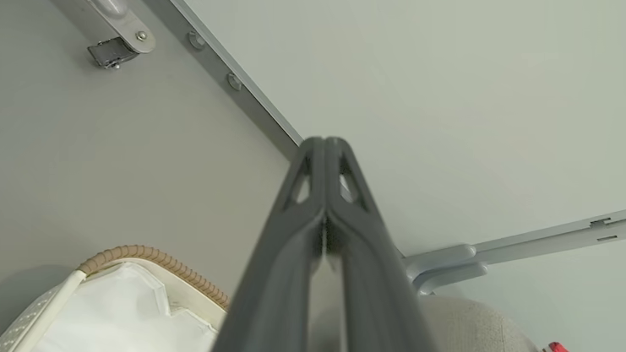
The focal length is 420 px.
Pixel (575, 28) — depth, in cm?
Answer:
52.9 cm or so.
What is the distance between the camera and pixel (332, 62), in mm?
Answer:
Pixel (332, 62) sits about 651 mm away.
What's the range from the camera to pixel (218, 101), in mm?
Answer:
It's roughly 746 mm from the lens.
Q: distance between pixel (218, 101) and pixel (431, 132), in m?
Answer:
Around 0.387 m, point to point.
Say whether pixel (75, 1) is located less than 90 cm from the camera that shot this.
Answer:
Yes.
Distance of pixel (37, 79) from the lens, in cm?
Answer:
I'd say 49.7 cm.
